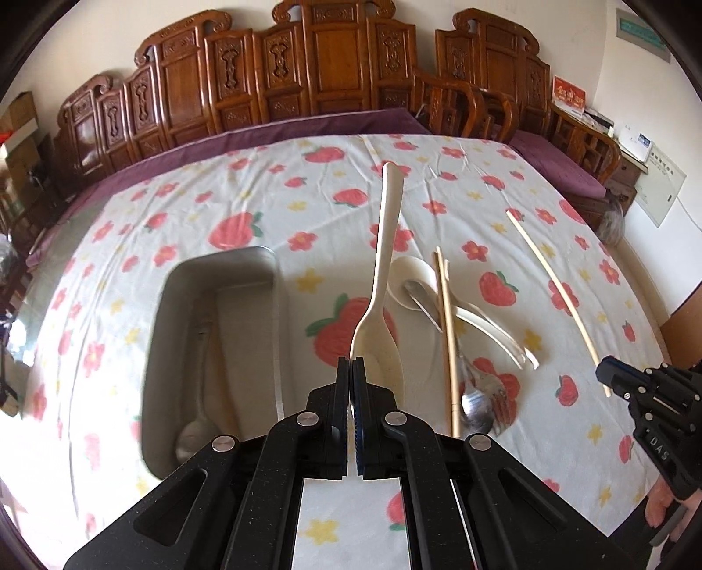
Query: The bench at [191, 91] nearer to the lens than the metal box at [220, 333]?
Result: Nope.
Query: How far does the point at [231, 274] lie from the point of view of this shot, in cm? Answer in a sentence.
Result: The point at [231, 274] has a depth from the camera of 26.5cm.
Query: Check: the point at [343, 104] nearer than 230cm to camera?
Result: Yep.
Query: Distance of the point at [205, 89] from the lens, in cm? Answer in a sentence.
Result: The z-distance from the camera to the point at [205, 89] is 78.9cm.
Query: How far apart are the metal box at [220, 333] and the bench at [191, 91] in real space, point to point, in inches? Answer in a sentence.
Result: The actual distance between the metal box at [220, 333] and the bench at [191, 91] is close to 48.9in.
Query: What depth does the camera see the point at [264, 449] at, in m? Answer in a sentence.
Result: The distance between the lens and the point at [264, 449] is 0.064m.
